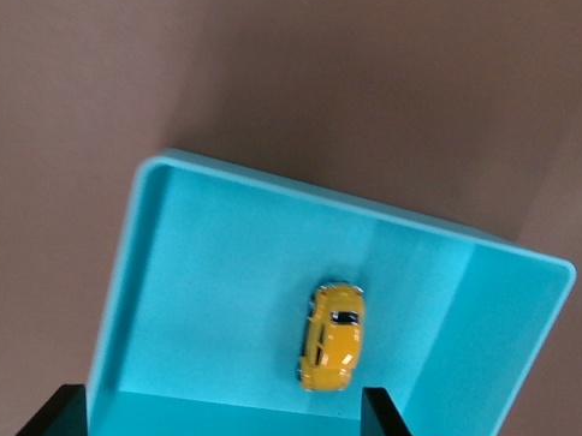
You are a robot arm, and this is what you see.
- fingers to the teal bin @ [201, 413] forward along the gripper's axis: 0.24m
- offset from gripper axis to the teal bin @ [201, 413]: 0.04m left, 0.13m down
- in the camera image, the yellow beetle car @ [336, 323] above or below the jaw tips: above
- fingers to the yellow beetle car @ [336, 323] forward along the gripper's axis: 0.22m
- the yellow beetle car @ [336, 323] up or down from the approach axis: down
